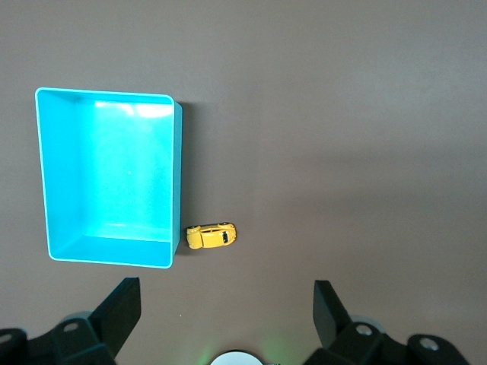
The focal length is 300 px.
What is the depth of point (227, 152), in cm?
61.8
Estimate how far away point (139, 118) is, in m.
0.607
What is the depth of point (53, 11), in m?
0.568
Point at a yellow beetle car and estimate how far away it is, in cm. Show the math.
Position in the image: (208, 236)
Edges: (187, 238), (236, 233)
Apparent size = √((236 - 187)² + (238 - 233)²) = 49 px
Physical size ≈ 10.4 cm
Depth = focal length · physical size / apparent size = 300 · 10.4 / 49 = 63.7 cm
